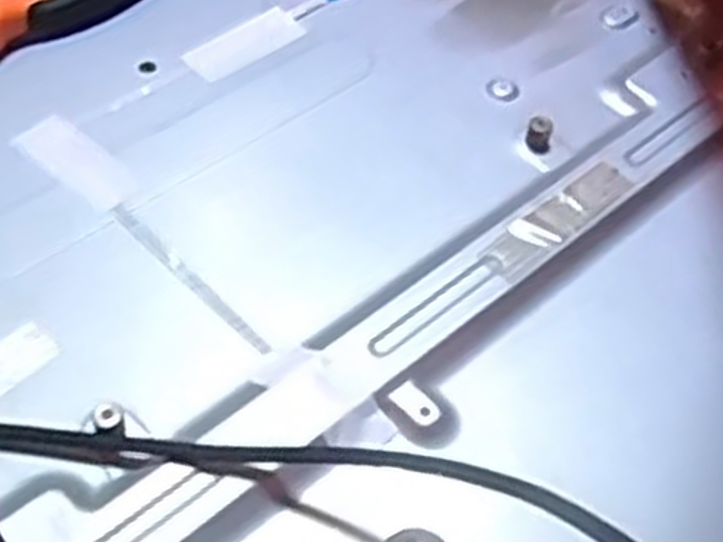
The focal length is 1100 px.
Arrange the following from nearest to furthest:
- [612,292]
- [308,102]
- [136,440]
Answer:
[136,440], [612,292], [308,102]

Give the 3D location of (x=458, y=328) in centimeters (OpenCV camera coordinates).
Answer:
(3.5, 2.1, 39.3)

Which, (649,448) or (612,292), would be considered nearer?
(649,448)

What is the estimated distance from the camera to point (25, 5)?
1.541 ft

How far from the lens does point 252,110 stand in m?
0.46

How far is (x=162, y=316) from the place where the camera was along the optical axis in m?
0.39

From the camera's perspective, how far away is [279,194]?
0.44 metres

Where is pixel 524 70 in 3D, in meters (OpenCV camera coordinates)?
(0.074, -0.091, 0.496)

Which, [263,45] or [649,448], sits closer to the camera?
[649,448]

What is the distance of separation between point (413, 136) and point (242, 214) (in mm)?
86

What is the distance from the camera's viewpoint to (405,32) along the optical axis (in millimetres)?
504

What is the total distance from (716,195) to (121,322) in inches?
9.58

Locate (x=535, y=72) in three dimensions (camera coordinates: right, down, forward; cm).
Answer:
(7.9, -9.0, 49.8)

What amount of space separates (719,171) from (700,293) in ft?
0.21

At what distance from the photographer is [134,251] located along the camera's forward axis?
1.338 feet

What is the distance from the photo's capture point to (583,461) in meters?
0.37

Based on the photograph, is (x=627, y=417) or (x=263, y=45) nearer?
(x=627, y=417)

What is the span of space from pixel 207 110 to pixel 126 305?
0.11 m

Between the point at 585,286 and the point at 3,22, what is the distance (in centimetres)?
26.7

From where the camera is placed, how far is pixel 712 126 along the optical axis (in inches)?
18.39

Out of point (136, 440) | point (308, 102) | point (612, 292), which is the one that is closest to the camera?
point (136, 440)

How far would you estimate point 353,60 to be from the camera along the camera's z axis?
487 millimetres
